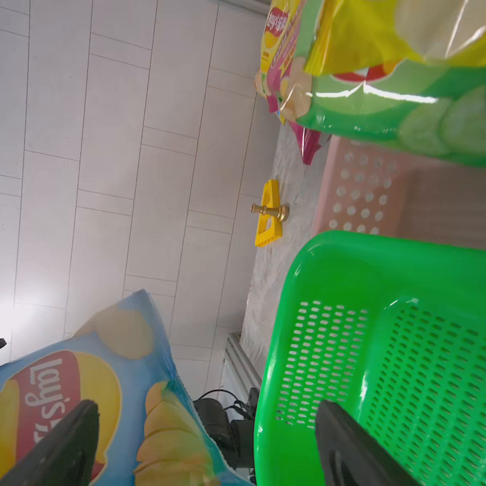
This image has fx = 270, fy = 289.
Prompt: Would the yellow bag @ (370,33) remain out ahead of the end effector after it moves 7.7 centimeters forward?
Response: yep

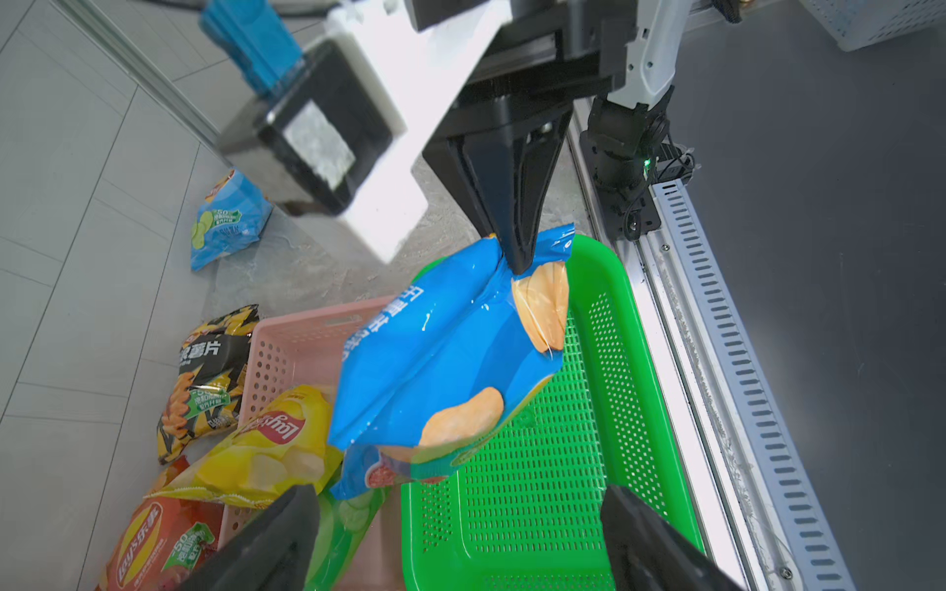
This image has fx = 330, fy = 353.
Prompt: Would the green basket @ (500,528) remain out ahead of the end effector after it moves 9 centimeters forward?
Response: yep

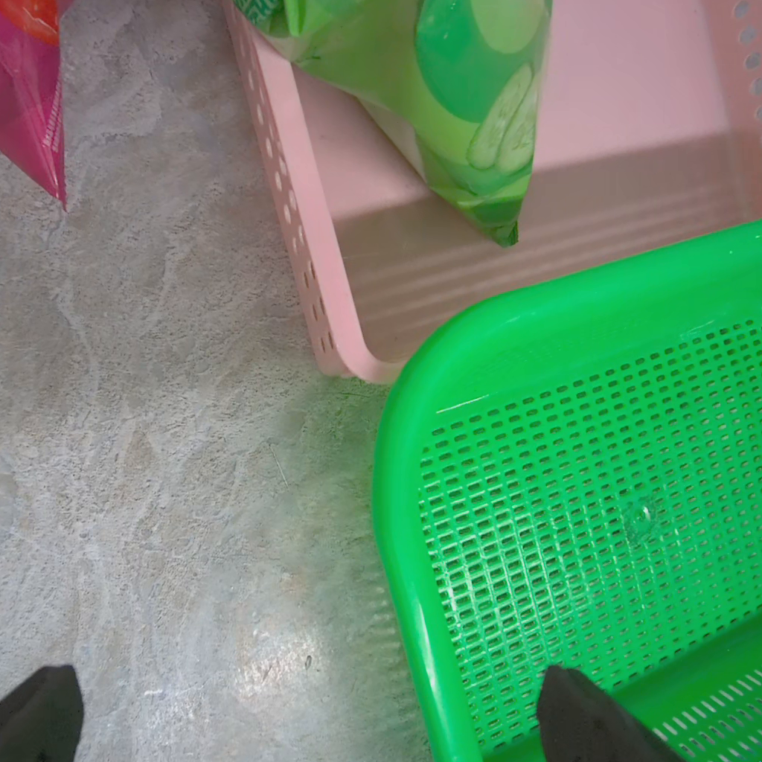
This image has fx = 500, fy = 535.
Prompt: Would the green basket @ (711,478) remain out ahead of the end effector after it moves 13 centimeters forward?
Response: yep

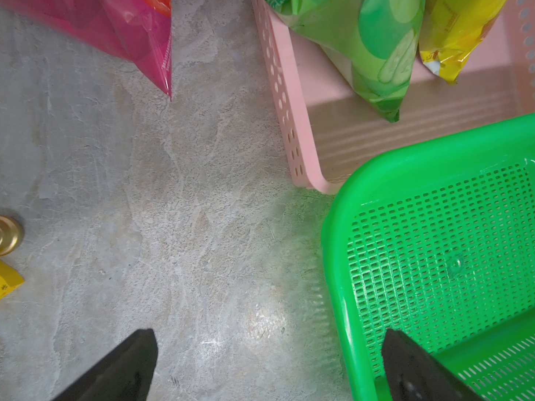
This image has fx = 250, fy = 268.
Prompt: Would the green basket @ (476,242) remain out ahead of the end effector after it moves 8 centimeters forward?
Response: yep

